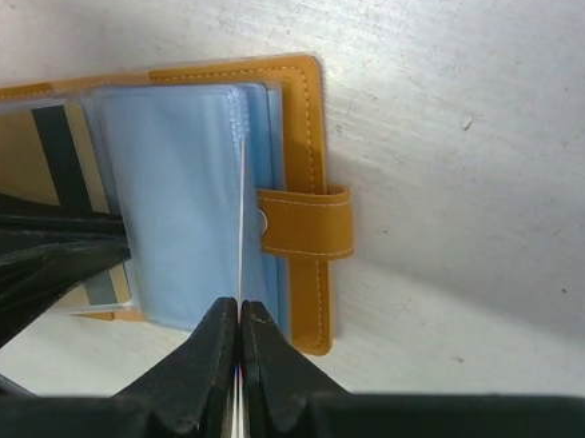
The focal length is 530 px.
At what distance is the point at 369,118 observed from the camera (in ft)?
0.534

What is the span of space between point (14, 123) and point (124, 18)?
59 millimetres

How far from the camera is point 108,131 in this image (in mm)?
182

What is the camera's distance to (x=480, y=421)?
33mm

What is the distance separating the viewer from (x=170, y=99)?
0.556 ft

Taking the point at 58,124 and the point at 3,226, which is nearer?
the point at 3,226

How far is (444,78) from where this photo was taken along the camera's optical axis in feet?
0.498

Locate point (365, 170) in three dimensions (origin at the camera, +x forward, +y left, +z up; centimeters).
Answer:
(16.9, -2.3, 1.5)

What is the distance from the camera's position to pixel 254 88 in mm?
164

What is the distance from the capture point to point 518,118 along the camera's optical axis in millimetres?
149

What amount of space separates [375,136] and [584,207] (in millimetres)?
61

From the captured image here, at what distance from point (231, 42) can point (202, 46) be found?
11 mm

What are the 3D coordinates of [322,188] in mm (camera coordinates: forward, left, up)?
(174, -10, 10)

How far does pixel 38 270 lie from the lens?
0.578 ft

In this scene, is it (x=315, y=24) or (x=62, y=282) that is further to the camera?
(x=62, y=282)

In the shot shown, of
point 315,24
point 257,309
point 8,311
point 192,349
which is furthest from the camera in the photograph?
point 8,311

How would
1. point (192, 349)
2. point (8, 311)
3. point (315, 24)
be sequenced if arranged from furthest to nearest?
point (8, 311), point (315, 24), point (192, 349)

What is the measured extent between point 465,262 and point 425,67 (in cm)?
6.1

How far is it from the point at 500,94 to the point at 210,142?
0.281ft

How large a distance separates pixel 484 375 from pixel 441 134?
8.5 cm

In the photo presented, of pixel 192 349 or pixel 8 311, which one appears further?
pixel 8 311

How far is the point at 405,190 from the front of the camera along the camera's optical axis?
16.7 cm

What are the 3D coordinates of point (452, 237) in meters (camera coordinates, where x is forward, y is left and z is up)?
(0.168, -0.049, -0.006)
